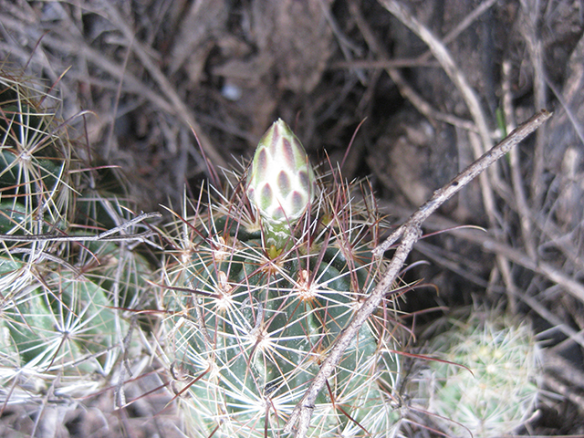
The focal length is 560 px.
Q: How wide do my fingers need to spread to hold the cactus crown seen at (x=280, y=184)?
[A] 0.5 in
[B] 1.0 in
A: [A]
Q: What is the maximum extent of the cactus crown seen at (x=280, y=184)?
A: 1.0 in
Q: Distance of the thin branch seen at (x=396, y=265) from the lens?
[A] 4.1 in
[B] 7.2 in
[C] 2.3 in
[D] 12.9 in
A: [A]
